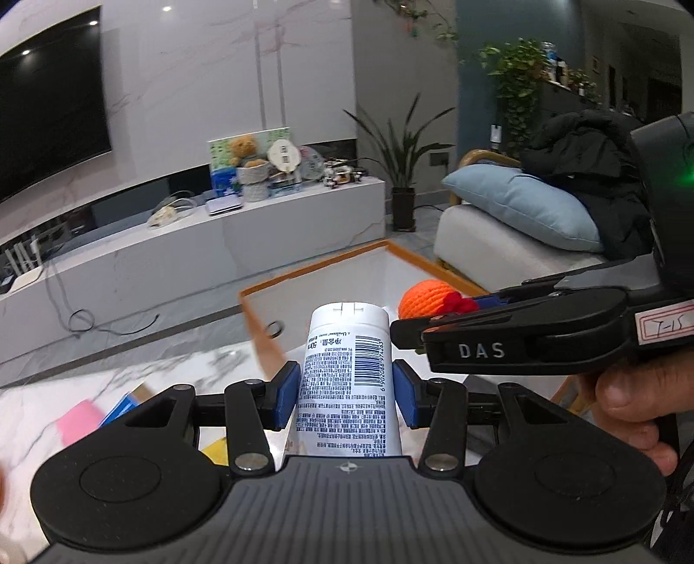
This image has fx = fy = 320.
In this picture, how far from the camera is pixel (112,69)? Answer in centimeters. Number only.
85.4
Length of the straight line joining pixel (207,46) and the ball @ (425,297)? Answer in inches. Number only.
59.6
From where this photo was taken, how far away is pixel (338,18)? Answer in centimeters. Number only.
120.3
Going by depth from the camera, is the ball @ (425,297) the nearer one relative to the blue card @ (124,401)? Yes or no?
yes
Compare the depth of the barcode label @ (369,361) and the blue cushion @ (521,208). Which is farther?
blue cushion
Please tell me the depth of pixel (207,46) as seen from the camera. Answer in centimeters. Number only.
102.1
